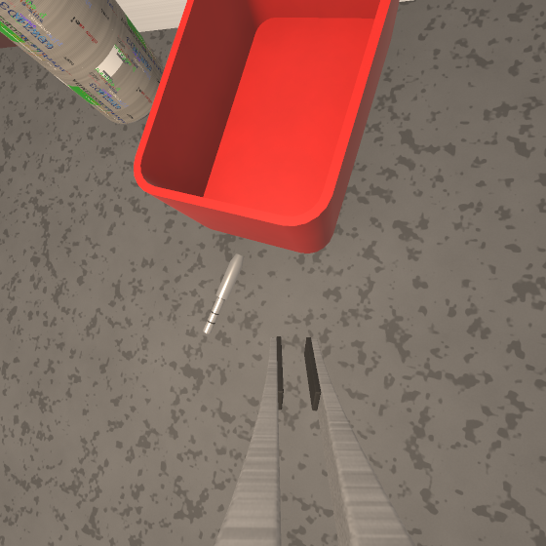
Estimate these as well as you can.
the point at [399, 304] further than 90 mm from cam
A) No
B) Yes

B

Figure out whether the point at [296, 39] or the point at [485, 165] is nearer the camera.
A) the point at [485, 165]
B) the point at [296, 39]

A

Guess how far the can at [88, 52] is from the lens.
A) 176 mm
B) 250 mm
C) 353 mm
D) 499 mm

A

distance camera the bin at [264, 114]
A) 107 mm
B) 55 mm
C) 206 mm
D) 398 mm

C

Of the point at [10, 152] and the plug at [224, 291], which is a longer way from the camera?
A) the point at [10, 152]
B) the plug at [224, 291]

A

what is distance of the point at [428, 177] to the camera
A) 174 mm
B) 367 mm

A

